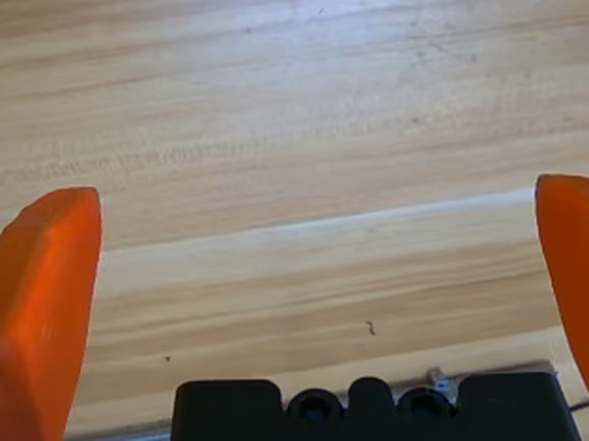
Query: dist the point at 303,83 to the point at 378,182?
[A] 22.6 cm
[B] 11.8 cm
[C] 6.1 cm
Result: [C] 6.1 cm
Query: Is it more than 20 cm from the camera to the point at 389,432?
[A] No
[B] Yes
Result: [A] No
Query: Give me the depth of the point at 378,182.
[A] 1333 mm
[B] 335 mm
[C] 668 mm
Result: [B] 335 mm
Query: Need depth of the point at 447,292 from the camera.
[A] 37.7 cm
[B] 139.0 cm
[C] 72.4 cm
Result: [A] 37.7 cm
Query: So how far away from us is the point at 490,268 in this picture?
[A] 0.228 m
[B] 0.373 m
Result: [B] 0.373 m
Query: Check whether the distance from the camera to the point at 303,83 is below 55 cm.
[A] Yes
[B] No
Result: [A] Yes
